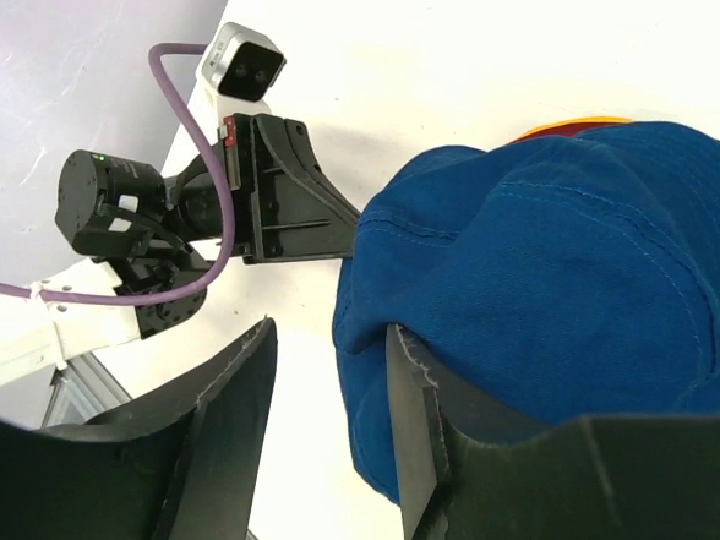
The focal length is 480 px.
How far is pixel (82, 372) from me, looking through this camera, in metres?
0.769 meters

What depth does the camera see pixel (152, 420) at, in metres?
0.072 meters

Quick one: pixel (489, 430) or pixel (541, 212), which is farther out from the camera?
Pixel (541, 212)

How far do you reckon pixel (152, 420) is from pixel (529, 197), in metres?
0.131 meters

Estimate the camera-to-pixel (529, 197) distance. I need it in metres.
0.158 meters

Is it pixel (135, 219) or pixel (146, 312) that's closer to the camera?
Pixel (135, 219)

